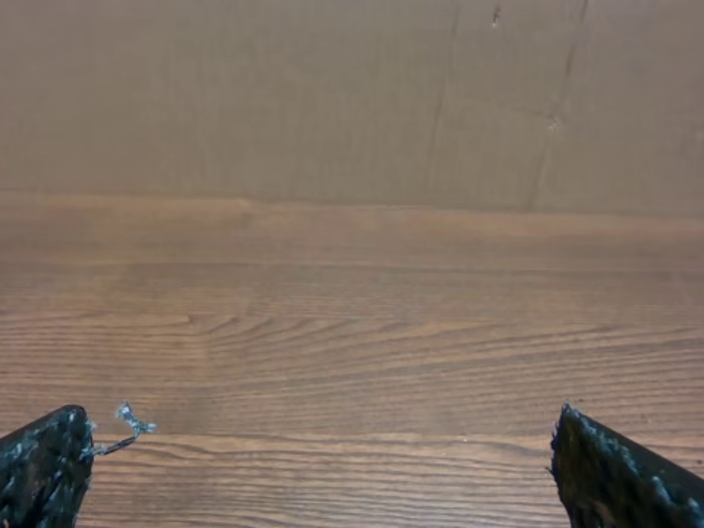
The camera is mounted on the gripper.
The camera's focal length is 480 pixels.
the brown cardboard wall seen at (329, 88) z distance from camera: 56 centimetres
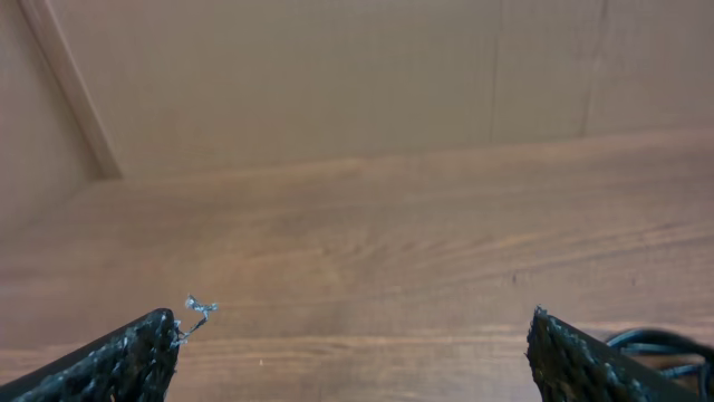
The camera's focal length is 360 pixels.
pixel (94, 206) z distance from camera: 59 centimetres
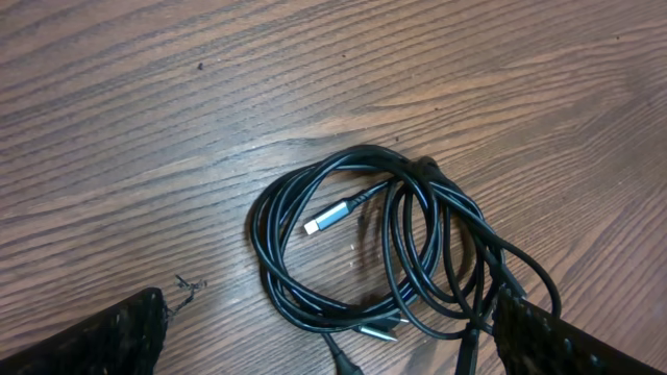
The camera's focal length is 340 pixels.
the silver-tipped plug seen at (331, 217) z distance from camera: 20 centimetres
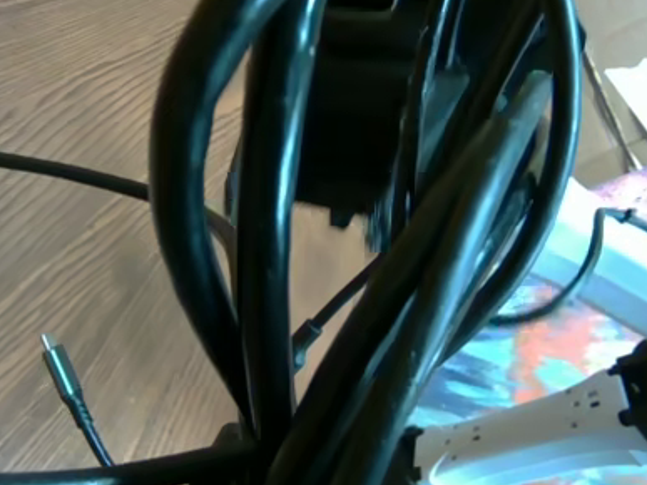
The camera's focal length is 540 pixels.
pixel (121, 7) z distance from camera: 67 centimetres
